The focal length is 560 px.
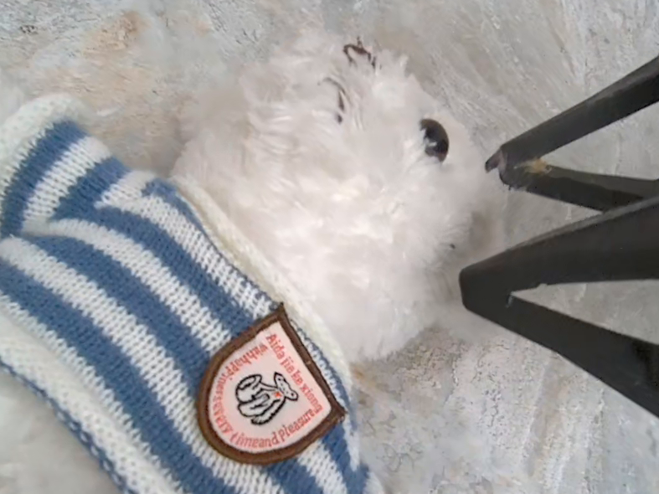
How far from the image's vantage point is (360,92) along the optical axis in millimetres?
183

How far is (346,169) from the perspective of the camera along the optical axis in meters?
0.178

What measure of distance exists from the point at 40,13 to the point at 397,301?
8.27 inches

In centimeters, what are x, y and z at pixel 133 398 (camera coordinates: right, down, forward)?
(-4.7, 3.4, 13.1)

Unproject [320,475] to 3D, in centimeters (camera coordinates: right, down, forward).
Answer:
(-0.2, 5.5, 13.5)

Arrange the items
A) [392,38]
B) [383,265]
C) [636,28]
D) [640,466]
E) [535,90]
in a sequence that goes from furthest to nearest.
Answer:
[636,28]
[535,90]
[392,38]
[640,466]
[383,265]

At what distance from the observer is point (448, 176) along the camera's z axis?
0.200m

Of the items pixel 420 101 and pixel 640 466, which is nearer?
pixel 420 101

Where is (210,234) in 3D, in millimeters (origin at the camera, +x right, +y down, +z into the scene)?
(-33, -2, 161)

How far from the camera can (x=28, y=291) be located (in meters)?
0.142

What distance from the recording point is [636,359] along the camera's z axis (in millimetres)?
160

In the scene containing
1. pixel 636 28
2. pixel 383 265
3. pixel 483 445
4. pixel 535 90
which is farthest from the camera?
pixel 636 28

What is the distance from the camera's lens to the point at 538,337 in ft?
0.566

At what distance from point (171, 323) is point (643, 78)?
16.7 cm

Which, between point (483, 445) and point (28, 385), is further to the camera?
point (483, 445)

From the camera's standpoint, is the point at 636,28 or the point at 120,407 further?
the point at 636,28

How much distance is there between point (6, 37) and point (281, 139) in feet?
0.545

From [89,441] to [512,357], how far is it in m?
0.225

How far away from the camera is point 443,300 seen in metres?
0.211

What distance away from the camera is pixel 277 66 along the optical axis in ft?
0.611

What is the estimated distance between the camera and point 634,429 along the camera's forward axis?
11.74 inches

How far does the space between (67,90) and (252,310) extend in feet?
0.554

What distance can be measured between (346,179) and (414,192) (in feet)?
0.084
